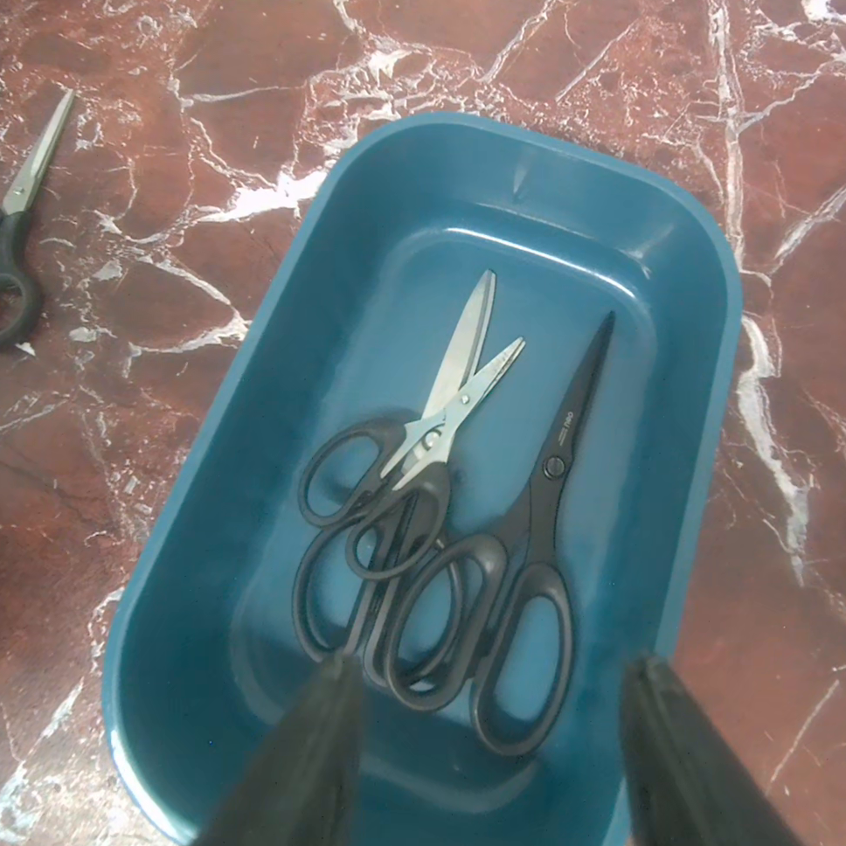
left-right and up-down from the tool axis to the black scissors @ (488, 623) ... 1 mm left / 105 mm down
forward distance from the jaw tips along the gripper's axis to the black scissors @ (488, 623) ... 99 mm
